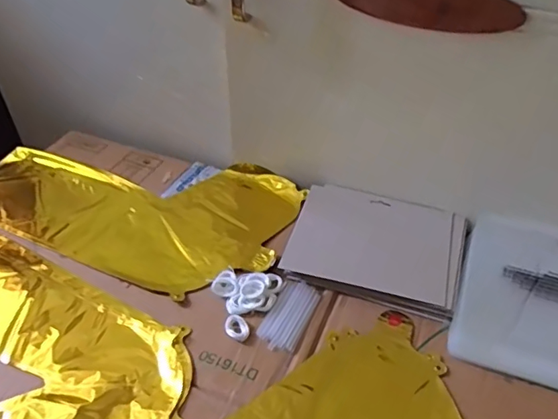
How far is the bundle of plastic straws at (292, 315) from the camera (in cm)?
56.9
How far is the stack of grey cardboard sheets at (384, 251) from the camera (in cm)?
63.9
